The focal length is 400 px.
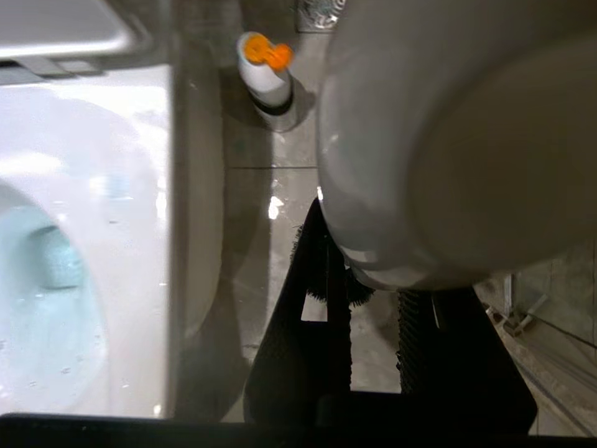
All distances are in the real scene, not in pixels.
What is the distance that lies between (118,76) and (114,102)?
0.02 metres

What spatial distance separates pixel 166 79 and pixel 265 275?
18.56 inches

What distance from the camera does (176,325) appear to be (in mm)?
323

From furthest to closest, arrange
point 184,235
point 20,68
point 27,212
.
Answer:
point 27,212 > point 184,235 > point 20,68

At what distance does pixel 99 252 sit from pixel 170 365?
0.332 feet

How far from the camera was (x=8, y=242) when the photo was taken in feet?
1.54

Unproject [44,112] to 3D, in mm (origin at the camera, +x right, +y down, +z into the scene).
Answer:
(-177, -78, 294)

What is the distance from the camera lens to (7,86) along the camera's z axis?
0.29 m

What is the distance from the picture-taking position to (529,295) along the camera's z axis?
0.67 meters

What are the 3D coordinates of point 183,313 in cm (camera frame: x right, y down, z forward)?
(-9.4, 7.4, 34.0)

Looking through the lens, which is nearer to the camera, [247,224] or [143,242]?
[143,242]

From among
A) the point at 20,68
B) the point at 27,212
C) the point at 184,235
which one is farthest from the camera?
the point at 27,212

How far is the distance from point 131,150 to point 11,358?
0.34 m

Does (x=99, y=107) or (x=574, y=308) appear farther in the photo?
(x=574, y=308)

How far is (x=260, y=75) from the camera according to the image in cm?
47.5

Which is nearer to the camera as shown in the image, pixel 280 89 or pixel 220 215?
pixel 280 89

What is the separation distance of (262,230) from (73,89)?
46.0 cm

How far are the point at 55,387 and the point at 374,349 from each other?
0.47 m

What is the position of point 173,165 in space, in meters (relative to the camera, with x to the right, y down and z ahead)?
(-0.094, -0.045, 0.312)

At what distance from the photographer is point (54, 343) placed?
48.5 centimetres

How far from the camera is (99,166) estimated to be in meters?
0.30

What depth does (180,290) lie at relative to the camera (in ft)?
1.09

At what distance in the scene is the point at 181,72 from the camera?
1.040 feet
